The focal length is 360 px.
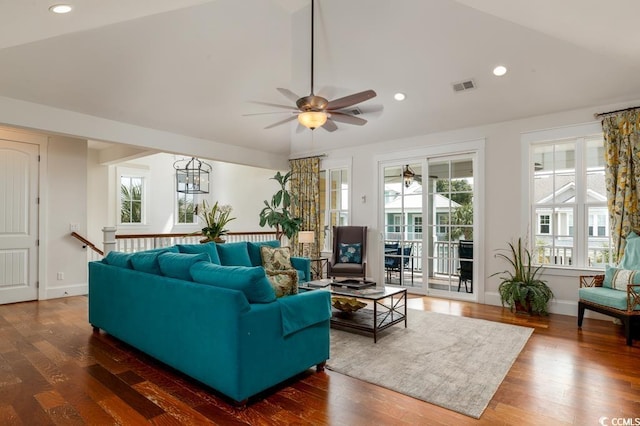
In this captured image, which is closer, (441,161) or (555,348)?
(555,348)

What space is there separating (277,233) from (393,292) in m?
4.14

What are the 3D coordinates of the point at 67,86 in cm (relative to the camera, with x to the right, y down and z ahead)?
(-308, -154, 436)

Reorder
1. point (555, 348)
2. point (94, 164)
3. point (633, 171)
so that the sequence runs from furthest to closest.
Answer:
point (94, 164), point (633, 171), point (555, 348)

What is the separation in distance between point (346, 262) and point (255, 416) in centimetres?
415

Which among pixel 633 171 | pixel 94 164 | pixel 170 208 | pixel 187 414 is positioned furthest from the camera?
pixel 170 208

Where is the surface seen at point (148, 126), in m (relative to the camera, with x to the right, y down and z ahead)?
(-2.70, -1.36, 5.62)

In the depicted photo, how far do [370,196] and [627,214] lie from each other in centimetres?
370

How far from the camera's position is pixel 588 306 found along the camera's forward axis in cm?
411

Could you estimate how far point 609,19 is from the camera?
3.11 metres

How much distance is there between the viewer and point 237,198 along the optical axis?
9938mm

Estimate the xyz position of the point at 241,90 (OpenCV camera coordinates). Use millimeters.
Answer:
(-1174, -1832, 5344)

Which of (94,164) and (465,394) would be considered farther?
(94,164)

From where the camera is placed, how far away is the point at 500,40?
12.9ft

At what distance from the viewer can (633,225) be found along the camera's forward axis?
4.24m

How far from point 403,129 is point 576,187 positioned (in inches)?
103

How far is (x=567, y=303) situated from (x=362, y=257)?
3.01 meters

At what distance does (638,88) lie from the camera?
13.8 ft

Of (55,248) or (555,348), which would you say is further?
(55,248)

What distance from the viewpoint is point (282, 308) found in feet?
8.54

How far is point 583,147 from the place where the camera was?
477 cm

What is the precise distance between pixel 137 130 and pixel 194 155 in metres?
1.06

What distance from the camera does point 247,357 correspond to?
2.36 m
